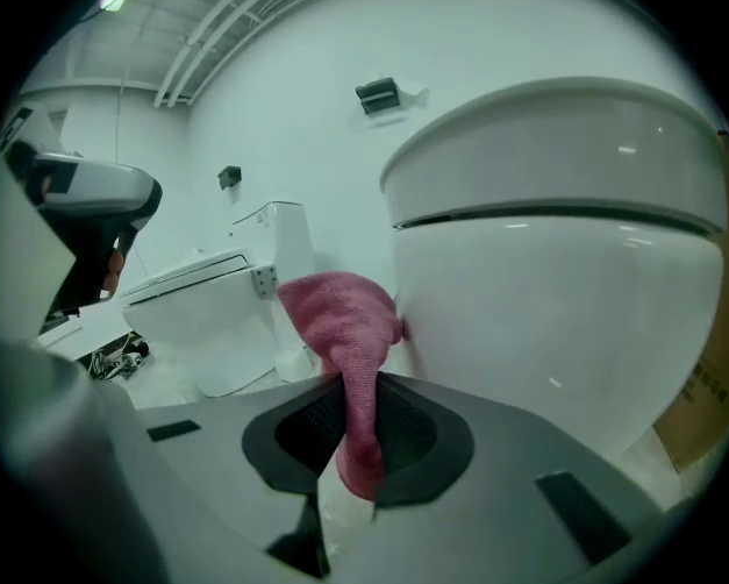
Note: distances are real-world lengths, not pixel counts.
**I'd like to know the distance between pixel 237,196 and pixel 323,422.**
148.2 centimetres

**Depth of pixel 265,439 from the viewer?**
4.2 centimetres

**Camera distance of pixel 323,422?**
7.4 centimetres

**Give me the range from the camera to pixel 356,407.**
9.1 centimetres

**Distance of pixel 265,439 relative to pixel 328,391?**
4.0 centimetres

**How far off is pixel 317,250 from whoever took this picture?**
92.3 centimetres

